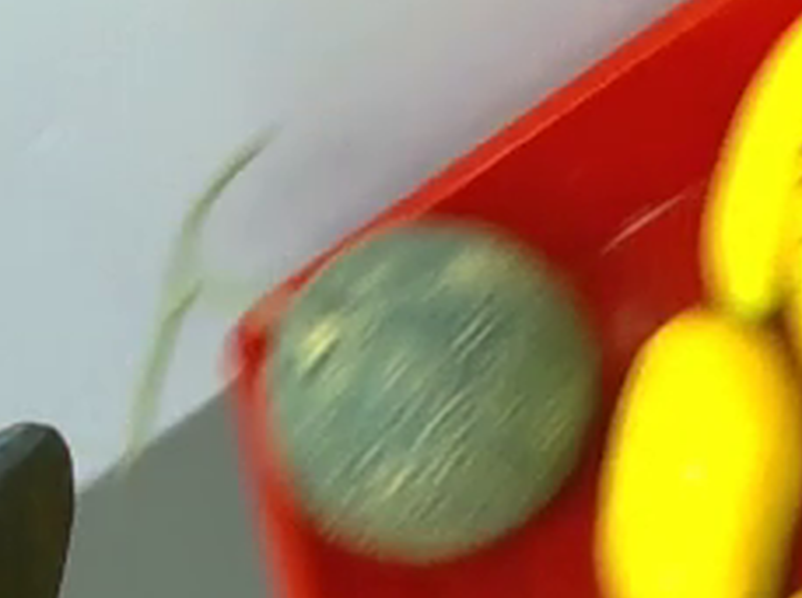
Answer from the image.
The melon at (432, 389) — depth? 45.8 cm
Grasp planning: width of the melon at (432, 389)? 11.5 cm
